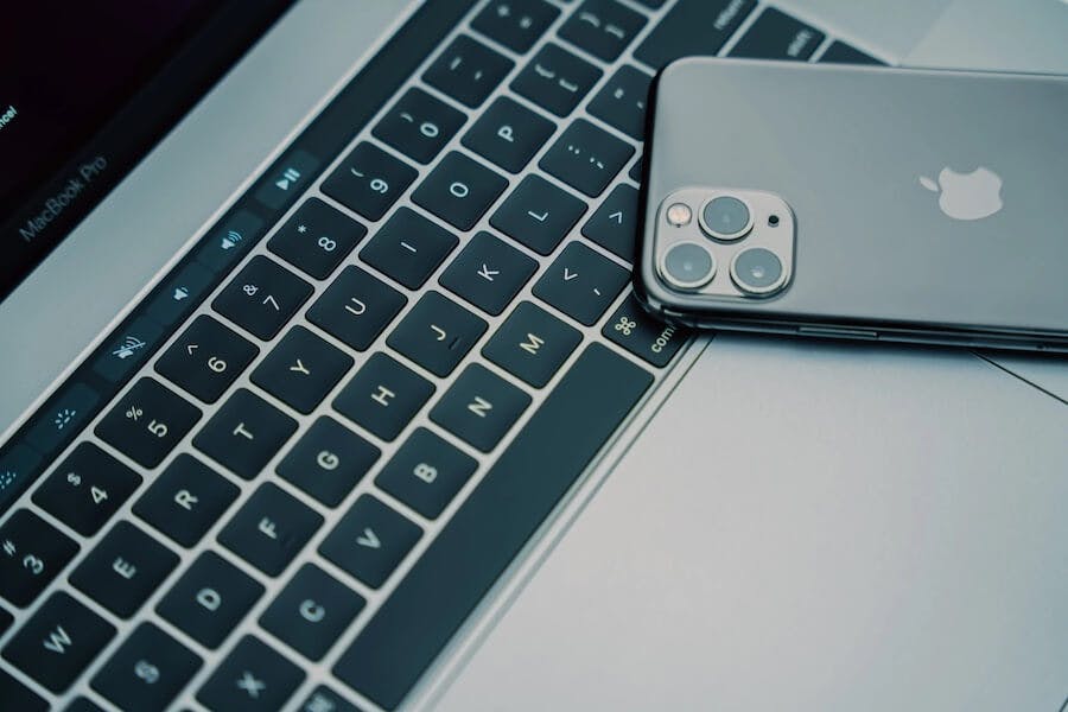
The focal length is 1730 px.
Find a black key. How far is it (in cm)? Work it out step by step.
Location: (311, 611)
Opposite edges: (274, 634), (350, 589)
Size in the image = √((350 - 274)² + (634 - 589)²) = 88 px
Physical size ≈ 1.7 cm
Distance from the camera = focal length · physical size / size in the image = 1730 · 1.7 / 88 = 33.4 cm
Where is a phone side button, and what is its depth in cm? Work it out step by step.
Location: (838, 332)
Opposite edges: (798, 330), (878, 335)
Size in the image = √((878 - 798)² + (335 - 330)²) = 80 px
Physical size ≈ 1.6 cm
Distance from the camera = focal length · physical size / size in the image = 1730 · 1.6 / 80 = 34.6 cm
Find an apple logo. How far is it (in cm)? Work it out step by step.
Location: (966, 192)
Opposite edges: (920, 184), (1000, 197)
Size in the image = √((1000 - 920)² + (197 - 184)²) = 81 px
Physical size ≈ 1.6 cm
Distance from the camera = focal length · physical size / size in the image = 1730 · 1.6 / 81 = 34.2 cm
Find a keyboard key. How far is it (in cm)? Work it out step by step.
Location: (87, 489)
Opposite edges: (44, 509), (129, 469)
Size in the image = √((129 - 44)² + (509 - 469)²) = 94 px
Physical size ≈ 1.8 cm
Distance from the camera = focal length · physical size / size in the image = 1730 · 1.8 / 94 = 33.1 cm
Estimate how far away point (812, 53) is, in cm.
37.5
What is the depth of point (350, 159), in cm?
36.3
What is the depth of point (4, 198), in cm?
34.2
